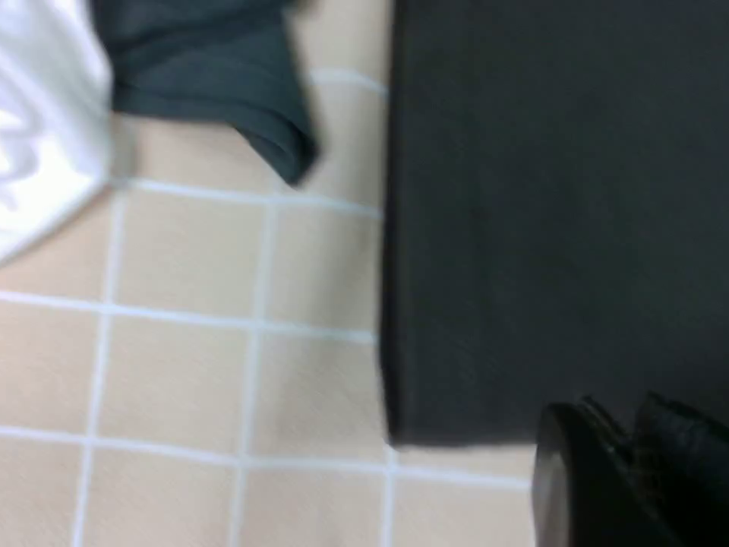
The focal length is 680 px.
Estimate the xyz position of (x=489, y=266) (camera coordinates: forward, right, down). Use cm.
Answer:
(21.4, 3.9, -0.2)

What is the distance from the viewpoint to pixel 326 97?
213mm

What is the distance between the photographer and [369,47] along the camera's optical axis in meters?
0.215

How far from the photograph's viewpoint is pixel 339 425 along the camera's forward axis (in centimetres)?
20.7

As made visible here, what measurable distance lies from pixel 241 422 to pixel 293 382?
1.9 centimetres

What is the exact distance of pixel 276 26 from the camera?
207mm

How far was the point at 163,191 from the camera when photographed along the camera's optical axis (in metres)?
0.208

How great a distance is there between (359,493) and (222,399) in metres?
0.050

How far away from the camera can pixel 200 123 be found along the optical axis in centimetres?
21.0

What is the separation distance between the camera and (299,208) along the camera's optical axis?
0.211 meters

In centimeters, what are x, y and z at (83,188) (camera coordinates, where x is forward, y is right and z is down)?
(20.0, -8.2, -2.5)

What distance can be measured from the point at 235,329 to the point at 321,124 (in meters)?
0.068

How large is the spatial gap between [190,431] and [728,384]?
0.170 meters

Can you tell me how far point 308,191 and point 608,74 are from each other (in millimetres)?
102

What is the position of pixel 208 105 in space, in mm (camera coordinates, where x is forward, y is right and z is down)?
(203, -46, -50)

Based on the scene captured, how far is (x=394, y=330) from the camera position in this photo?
0.210m

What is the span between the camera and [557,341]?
0.219m

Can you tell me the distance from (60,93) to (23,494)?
115 mm
